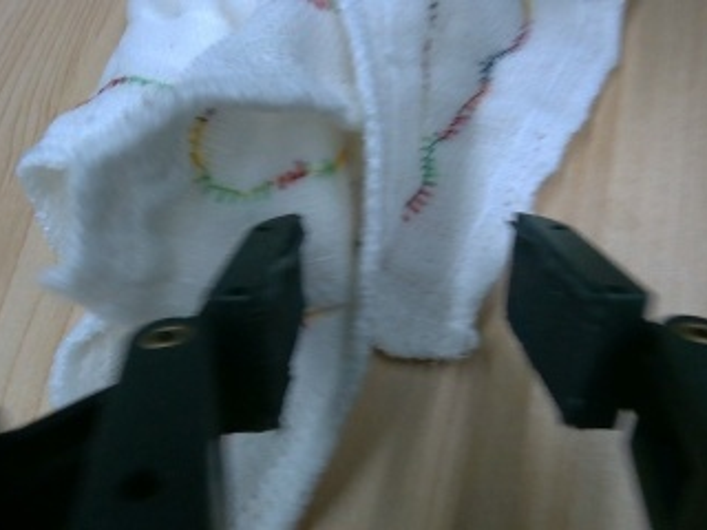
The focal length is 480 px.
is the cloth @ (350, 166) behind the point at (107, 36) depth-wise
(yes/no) no
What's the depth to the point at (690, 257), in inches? ~4.4 in
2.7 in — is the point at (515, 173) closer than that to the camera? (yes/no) no
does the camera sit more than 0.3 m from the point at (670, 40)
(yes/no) no
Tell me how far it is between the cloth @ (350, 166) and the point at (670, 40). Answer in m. ~0.108 m
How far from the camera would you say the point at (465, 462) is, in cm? ~10.6 cm
